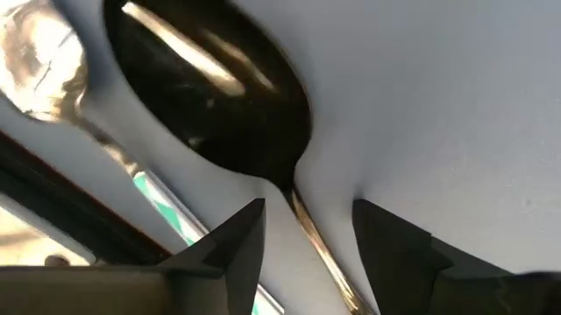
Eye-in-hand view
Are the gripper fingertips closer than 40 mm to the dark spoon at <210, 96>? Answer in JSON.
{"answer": false}
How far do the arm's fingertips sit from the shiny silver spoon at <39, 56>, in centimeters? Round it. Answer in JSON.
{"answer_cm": 10}
